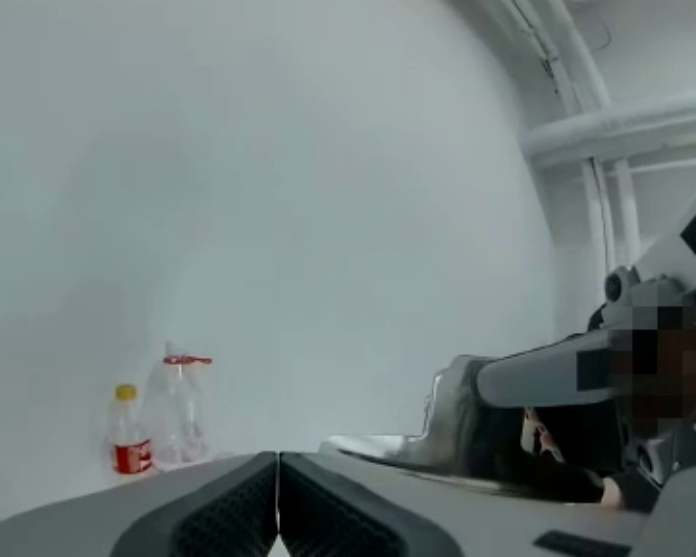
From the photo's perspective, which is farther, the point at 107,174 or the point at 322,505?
the point at 107,174

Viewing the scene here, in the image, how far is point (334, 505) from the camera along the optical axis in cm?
6.9

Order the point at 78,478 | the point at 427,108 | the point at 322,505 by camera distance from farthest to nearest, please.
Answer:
the point at 427,108, the point at 78,478, the point at 322,505

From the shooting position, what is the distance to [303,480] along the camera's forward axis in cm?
8.2

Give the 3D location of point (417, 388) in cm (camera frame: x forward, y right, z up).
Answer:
(64.7, 16.5, -24.6)

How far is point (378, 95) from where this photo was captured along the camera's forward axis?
49.0 centimetres

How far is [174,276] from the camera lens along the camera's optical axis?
37.3cm

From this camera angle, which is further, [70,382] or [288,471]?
[70,382]

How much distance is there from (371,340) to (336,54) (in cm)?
51.5

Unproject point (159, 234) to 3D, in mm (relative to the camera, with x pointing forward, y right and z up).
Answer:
(364, -269, 71)

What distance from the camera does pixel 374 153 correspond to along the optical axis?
50.9 cm

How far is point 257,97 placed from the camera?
399 mm

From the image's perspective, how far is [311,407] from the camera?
477mm

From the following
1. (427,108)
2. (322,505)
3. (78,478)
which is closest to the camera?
(322,505)

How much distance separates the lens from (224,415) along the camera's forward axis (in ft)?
1.234

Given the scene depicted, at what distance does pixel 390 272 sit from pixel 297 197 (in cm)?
23.0

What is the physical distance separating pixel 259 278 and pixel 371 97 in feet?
1.210

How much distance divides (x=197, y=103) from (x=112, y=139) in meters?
0.135

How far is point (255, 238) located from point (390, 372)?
1.266 ft

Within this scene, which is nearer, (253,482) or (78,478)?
(253,482)

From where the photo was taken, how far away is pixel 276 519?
86 millimetres

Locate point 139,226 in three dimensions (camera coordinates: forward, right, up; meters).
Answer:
(0.349, -0.293, 0.083)

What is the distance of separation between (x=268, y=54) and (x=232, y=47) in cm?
5.7
